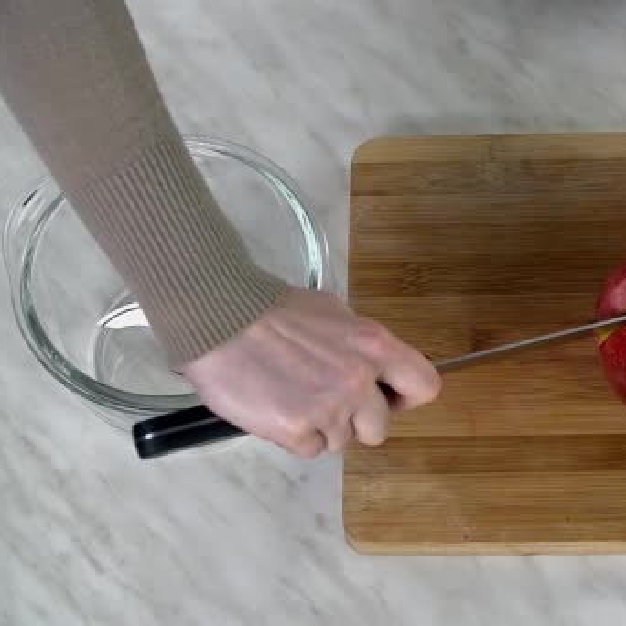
the clear glass bowl at column 101, row 301 width across: 165 millimetres
depth to the clear glass bowl at column 101, row 301: 908 millimetres
